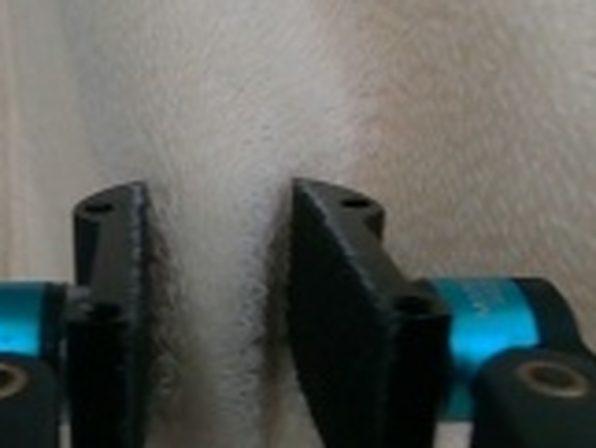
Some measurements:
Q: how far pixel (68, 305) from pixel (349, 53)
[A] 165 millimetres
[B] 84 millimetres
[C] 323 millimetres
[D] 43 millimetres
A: B
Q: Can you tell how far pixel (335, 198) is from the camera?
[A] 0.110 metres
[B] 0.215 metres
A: A
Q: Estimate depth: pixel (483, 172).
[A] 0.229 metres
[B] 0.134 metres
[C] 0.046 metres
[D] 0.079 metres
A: B
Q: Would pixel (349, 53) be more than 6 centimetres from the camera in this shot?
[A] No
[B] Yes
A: B
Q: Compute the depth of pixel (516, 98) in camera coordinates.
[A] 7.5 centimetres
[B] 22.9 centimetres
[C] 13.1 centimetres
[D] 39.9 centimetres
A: C
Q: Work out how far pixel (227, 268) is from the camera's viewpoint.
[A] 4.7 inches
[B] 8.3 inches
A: A
